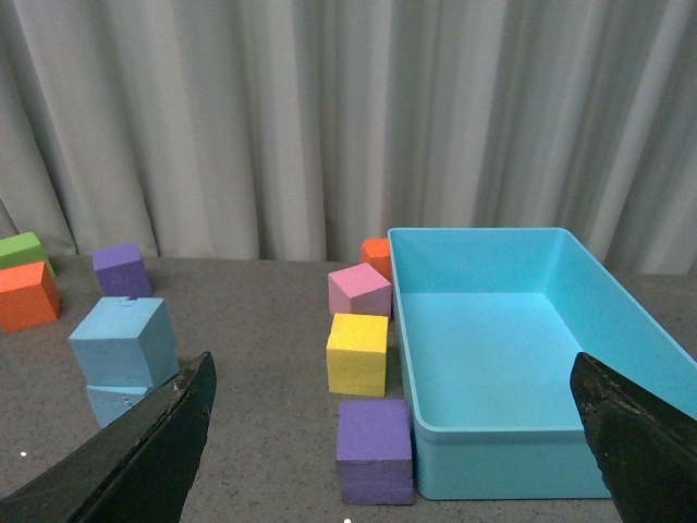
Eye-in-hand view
I'd like the distance from the camera to the spot at (241, 366).
502 millimeters
I'd like the distance from the camera to the spot at (651, 490).
76 millimeters
I'd like the distance from the camera to the spot at (627, 269).
724 millimeters
I'd like the distance from the camera to the spot at (180, 158).
638 millimeters
I'd like the distance from the camera to the spot at (466, 69).
583 millimeters
I'd like the distance from the camera to the spot at (83, 236).
724 millimeters
depth from camera for the spot at (621, 389)
84 millimeters
